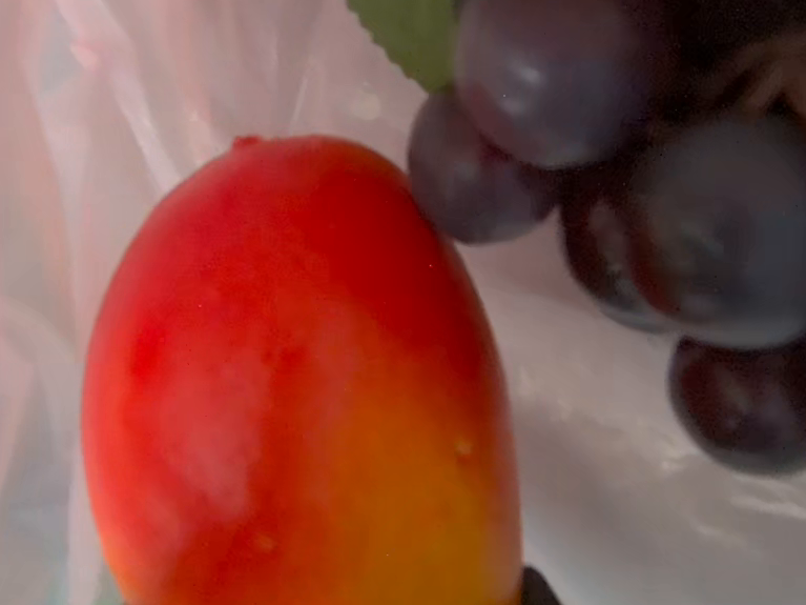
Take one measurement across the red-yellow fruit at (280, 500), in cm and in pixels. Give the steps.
Real span ≈ 4.7 cm
Opposite edges: (96, 526), (515, 468)
Span in the image = √((515 - 96)² + (526 - 468)²) = 423 px
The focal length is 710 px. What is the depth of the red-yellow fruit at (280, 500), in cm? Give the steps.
Depth = focal length × real span / span in the image = 710 × 4.7 / 423 = 7.9 cm
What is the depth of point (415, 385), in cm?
7.7
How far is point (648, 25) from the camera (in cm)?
6.2
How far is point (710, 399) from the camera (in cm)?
7.6
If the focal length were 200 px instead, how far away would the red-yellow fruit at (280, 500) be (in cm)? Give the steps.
Depth = focal length × real span / span in the image = 200 × 4.7 / 423 = 2.2 cm
